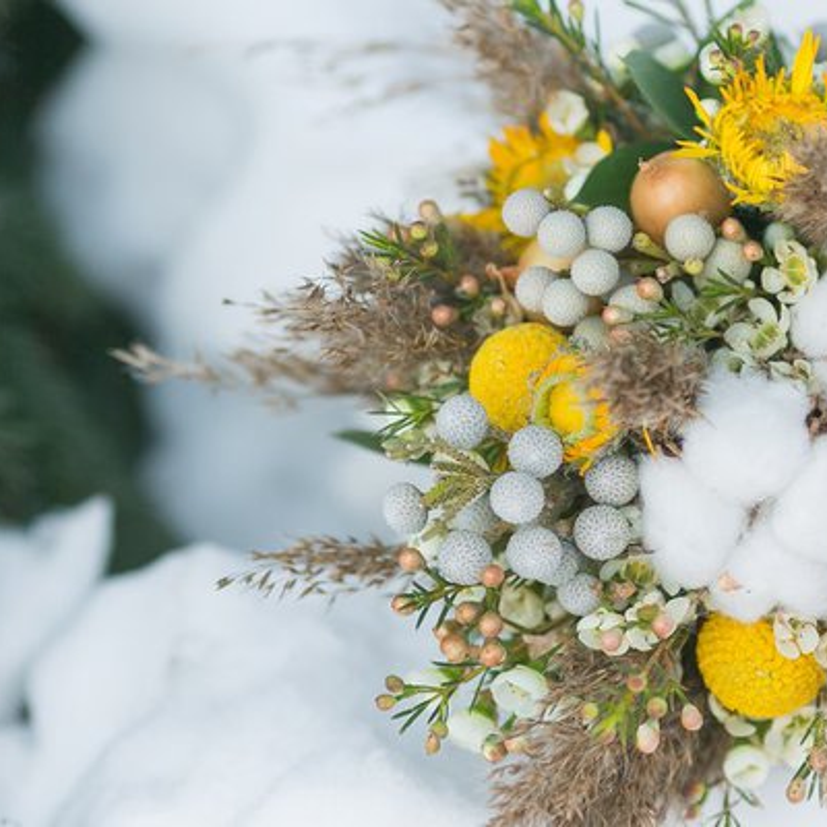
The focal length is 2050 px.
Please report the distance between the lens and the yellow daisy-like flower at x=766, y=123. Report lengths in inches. Around 20.6 inches
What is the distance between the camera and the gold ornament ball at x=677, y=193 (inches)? Around 21.1 inches
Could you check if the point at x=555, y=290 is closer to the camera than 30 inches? Yes
